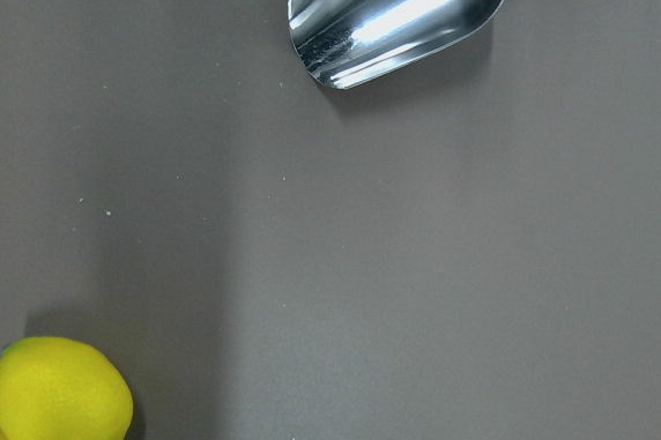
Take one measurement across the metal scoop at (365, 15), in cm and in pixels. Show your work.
Physical size ≈ 13.0 cm
Edge pixels: (288, 15), (494, 15)
Apparent size = 494 - 288 = 206 px
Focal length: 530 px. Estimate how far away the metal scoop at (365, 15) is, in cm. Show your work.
Distance = focal length * physical size / apparent size = 530 * 13.0 / 206 = 33.4 cm
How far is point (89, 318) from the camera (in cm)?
36.0
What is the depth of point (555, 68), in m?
0.372
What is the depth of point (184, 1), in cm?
35.4
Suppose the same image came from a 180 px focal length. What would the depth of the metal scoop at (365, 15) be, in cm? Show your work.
Distance = focal length * physical size / apparent size = 180 * 13.0 / 206 = 11.4 cm
